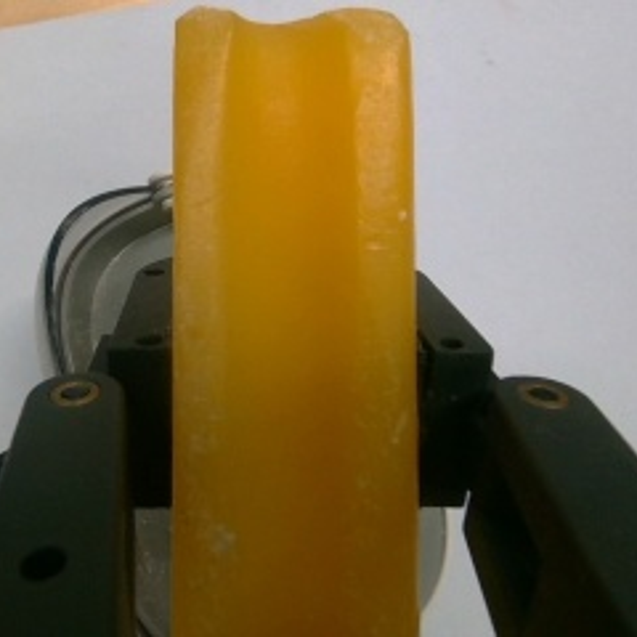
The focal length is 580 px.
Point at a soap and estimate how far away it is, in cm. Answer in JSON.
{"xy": [295, 418], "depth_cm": 7.0}
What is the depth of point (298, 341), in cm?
7.1
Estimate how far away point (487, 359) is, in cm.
8.0
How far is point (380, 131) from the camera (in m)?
0.072
